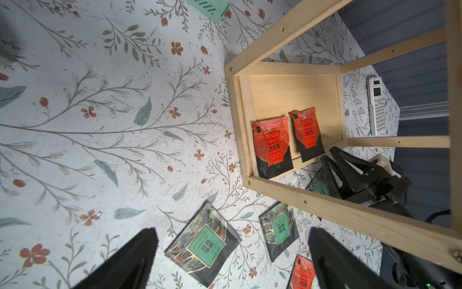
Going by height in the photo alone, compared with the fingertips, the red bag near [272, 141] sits higher.
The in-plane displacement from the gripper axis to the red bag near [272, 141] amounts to 67mm to the right and 26mm down.
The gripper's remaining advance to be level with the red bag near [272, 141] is 175mm.
